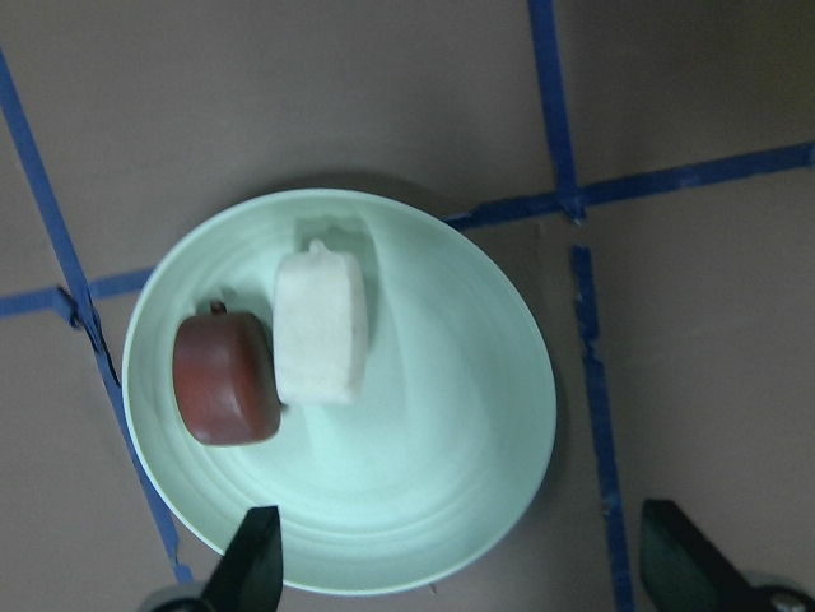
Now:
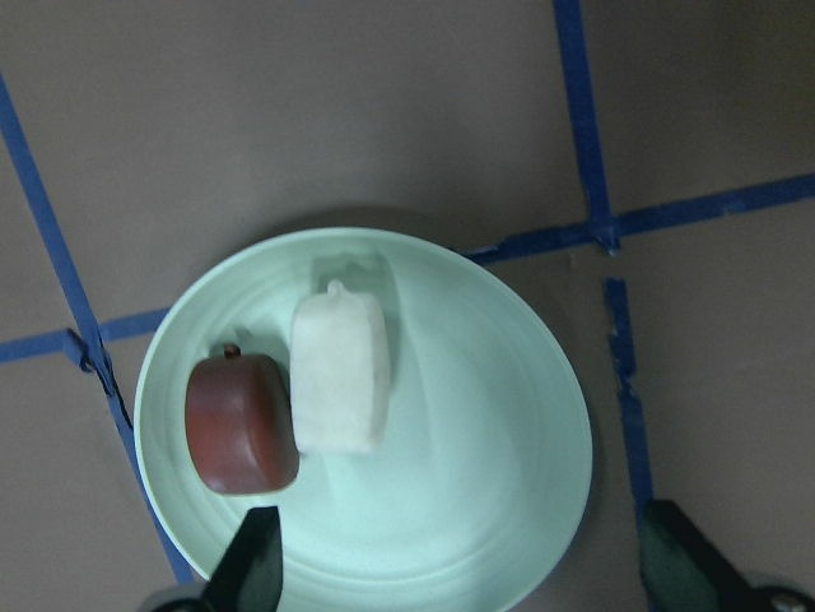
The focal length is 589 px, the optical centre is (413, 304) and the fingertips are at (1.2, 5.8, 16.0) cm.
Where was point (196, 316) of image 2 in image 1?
[183, 274]
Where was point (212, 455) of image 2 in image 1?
[198, 408]
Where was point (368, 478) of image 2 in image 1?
[346, 434]
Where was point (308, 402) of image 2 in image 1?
[290, 353]
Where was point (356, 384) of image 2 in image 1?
[335, 336]
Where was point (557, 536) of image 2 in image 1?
[522, 490]
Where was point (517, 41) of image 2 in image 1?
[493, 20]
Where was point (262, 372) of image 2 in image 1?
[247, 329]
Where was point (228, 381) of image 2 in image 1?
[214, 337]
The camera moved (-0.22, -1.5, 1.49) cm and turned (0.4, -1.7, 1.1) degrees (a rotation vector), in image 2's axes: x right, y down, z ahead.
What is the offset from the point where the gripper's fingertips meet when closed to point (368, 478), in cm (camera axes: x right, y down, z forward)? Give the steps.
Match in image 1: (346, 434)
Lens distortion: small
With the camera's turn undone = (346, 434) rotated by (-0.4, 1.7, -1.1) degrees = (366, 439)
Parallax in y = 439 - 478 = -39 px
Pixels from centre = 439 - 304 = 135 px
Depth = (focal length * move down - pixels from centre * move ahead) / parallax = (589 * (-1.5) - 135 * 1.49) / (-39) = (-883.5 - 201.15) / (-39) = -1084.65 / (-39) = 27.8 cm
Right of the camera = (x - centre x) * depth / focal length = (368 - 413) * 27.8 / 589 = -2.1 cm
Down from the camera = (y - centre y) * depth / focal length = (478 - 304) * 27.8 / 589 = 8.2 cm
Offset = (right, down, depth) - fingertips = (-2.1, 8.2, 27.8) - (1.2, 5.8, 16.0) = (-3.3, 2.4, 11.8) cm
Between the fingers? no
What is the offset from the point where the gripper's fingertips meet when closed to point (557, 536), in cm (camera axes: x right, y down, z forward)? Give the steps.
Match in image 1: (522, 490)
Lens distortion: small
With the camera's turn undone = (522, 490) rotated by (-0.4, 1.7, -1.1) degrees = (544, 493)
Parallax in y = 493 - 536 = -43 px
Pixels from centre = 493 - 304 = 189 px
Depth = (focal length * move down - pixels from centre * move ahead) / parallax = (589 * (-1.5) - 189 * 1.49) / (-43) = (-883.5 - 281.61) / (-43) = -1165.11 / (-43) = 27.1 cm
Right of the camera = (x - centre x) * depth / focal length = (557 - 413) * 27.1 / 589 = 6.6 cm
Down from the camera = (y - centre y) * depth / focal length = (536 - 304) * 27.1 / 589 = 10.7 cm
Offset = (right, down, depth) - fingertips = (6.6, 10.7, 27.1) - (1.2, 5.8, 16.0) = (5.4, 4.9, 11.1) cm
Between the fingers? no
